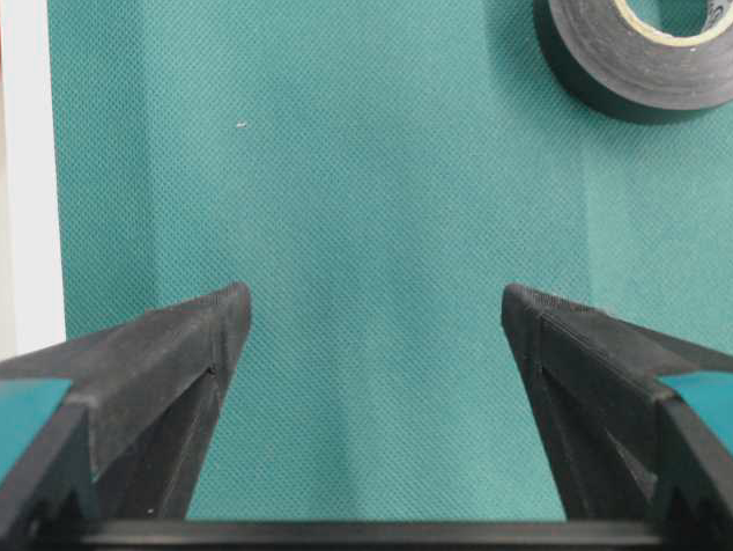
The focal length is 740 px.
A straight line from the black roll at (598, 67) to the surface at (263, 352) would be 0.12 m long.
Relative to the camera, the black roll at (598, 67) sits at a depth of 0.19 m.
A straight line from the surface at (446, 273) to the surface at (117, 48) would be 0.11 m long.
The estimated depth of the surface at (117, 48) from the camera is 0.21 m.
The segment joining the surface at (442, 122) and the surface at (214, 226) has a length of 0.07 m.
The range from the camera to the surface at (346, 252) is 0.21 m.
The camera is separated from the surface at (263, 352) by 0.21 m.
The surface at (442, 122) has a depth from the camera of 0.21 m.
